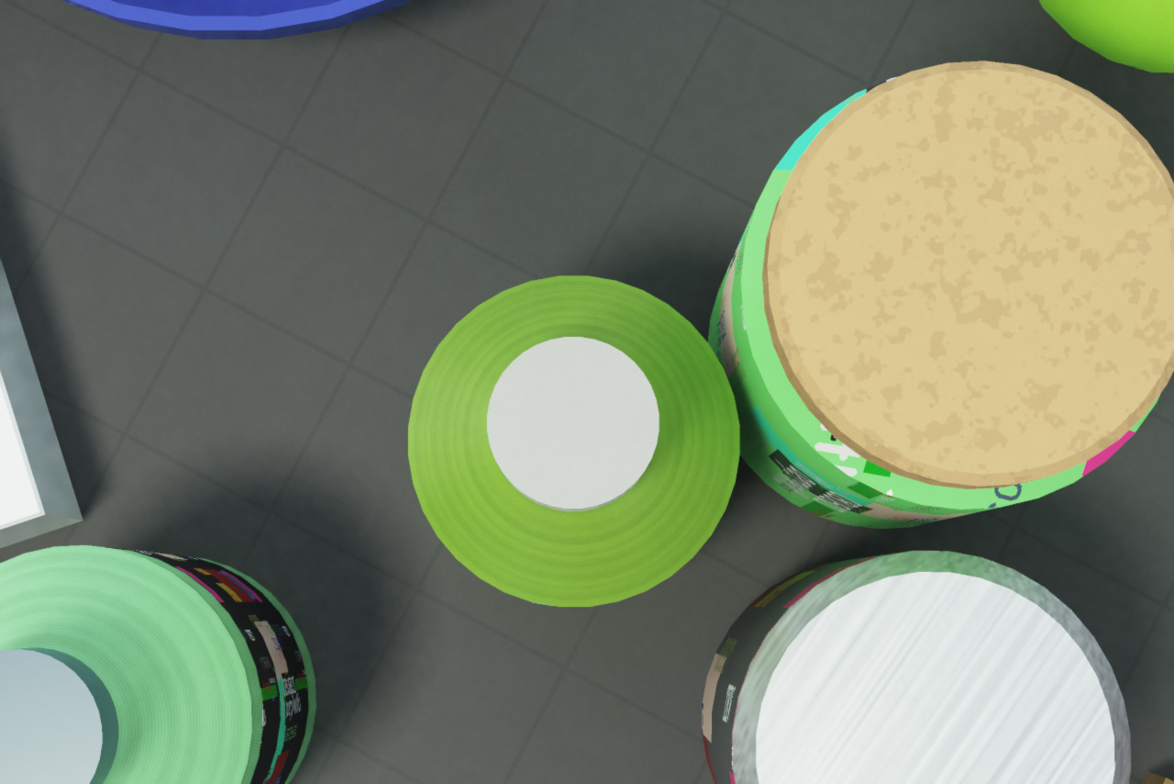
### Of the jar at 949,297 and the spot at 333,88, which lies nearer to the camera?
Should be the jar at 949,297.

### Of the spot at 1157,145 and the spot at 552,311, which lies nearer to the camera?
Should be the spot at 552,311.

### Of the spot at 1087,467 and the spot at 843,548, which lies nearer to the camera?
Should be the spot at 1087,467.

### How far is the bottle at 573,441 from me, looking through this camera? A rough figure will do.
Looks like 372 mm.

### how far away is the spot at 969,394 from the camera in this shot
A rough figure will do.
It's 375 mm away.

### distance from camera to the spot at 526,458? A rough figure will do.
372 mm from the camera.

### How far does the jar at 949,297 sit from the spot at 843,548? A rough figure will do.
That's roughly 141 mm.

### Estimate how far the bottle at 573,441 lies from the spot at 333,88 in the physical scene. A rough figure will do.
About 176 mm apart.

